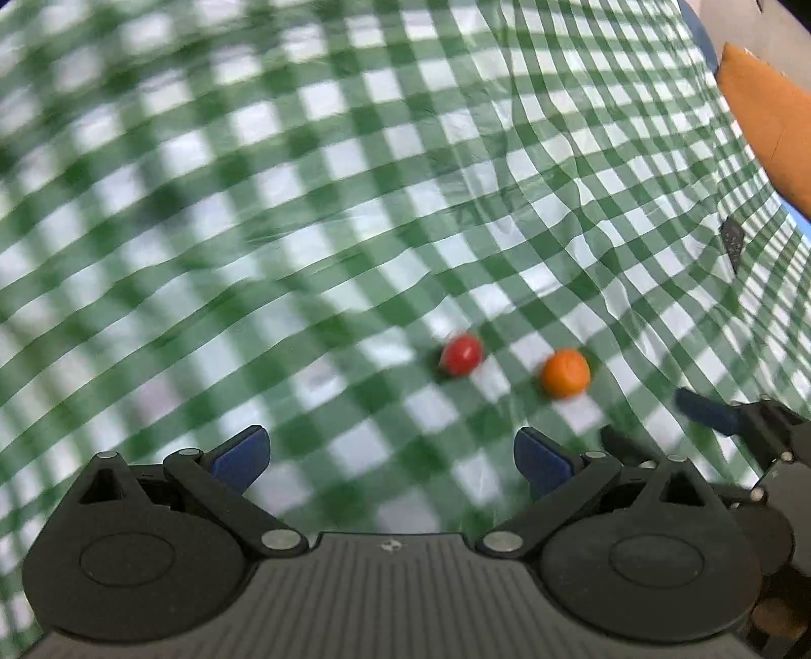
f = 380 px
**If you cut the photo in half but wanted to keep the part of the green checked cloth at pixel (x=257, y=209), which half would you throw away, right or left?**
right

**In the picture, is moving to the green checked cloth at pixel (x=257, y=209) from the centre a move towards or away from the left edge?**
towards

